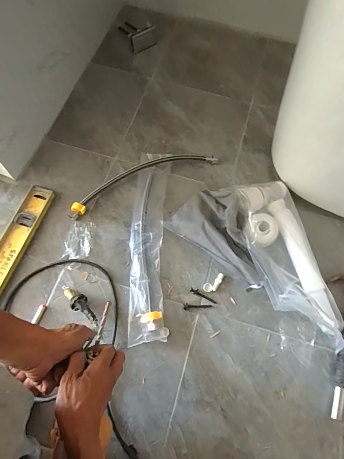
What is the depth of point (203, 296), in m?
0.60
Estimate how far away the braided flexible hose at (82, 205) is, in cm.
69.0
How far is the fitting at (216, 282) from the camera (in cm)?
61.3
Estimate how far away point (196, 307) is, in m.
0.59
